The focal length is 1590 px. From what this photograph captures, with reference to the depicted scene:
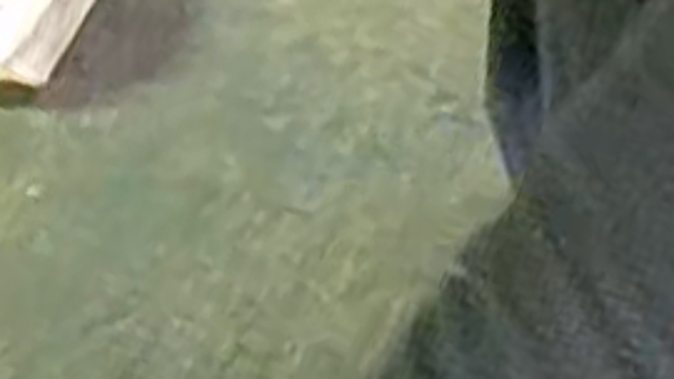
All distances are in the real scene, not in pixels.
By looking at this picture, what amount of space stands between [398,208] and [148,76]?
3.46 inches

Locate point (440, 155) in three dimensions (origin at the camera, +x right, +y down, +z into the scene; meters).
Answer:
(0.032, -0.011, 0.504)

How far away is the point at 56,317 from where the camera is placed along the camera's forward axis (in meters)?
0.46

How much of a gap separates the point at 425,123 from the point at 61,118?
0.375 ft

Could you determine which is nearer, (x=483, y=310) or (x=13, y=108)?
(x=483, y=310)

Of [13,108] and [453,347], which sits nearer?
[453,347]

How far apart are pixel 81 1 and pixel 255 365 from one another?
0.12 m

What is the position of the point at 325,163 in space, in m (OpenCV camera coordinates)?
(-0.004, -0.008, 0.496)

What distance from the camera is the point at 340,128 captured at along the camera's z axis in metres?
0.50

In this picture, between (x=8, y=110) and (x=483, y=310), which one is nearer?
(x=483, y=310)

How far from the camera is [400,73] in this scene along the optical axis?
0.51 metres

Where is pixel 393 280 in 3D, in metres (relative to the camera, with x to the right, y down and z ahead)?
(0.017, 0.028, 0.485)

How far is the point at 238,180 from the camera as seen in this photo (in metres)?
0.49

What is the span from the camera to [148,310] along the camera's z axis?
46.8cm

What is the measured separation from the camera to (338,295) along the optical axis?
0.48 metres

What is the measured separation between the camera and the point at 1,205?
0.48 m

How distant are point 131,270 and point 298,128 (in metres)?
0.07

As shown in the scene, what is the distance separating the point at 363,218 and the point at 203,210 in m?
0.05

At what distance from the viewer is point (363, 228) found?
0.49m

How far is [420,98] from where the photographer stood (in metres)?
0.51

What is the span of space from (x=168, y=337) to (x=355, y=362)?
57 mm
